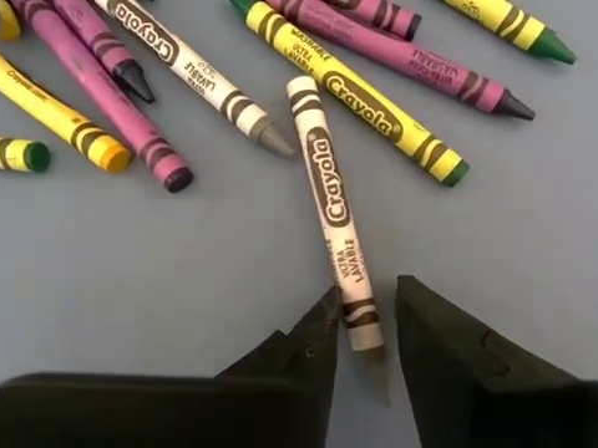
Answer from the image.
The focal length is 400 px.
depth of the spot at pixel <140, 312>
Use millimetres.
107 mm
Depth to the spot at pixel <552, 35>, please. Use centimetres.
12.2 cm
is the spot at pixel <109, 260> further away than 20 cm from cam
No
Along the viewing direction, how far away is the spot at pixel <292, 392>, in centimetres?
3.5 cm
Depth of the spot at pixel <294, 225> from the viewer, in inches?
4.4 in
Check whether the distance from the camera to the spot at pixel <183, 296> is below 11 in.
Yes
